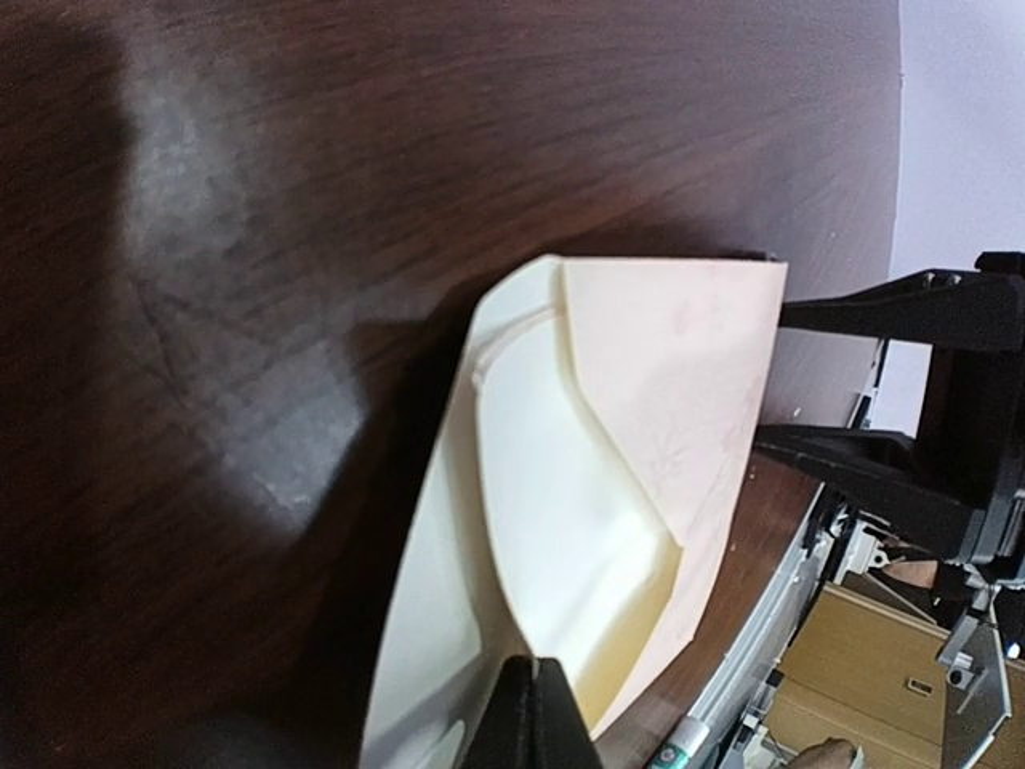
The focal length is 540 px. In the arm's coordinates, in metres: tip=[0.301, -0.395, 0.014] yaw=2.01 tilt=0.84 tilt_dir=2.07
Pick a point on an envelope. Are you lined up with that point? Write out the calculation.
Envelope: at (570, 529)
Where the gripper would land if lowered straight down: (496, 655)
Gap right in the picture ≈ 0.022 m
Gap up in the picture ≈ 0.019 m
Picture right, in the arm's axes = (cos(yaw), sin(yaw)) = (cos(2.01), sin(2.01)) = (-0.425, 0.905)
Picture up, in the arm's axes = (-sin(yaw), cos(yaw)) = (-0.905, -0.425)
Move = gap right × picture right + gap up × picture up = 0.022 × (-0.425, 0.905) + 0.019 × (-0.905, -0.425) = (-0.027, 0.012) m
Goal = tip + move = (0.301, -0.395) + (-0.027, 0.012) = (0.274, -0.383) m
Length of the move = √((-0.027)² + 0.012²) = 0.030 m
Lined up (within 0.02 m)? 0.030 ≥ 0.02, so no
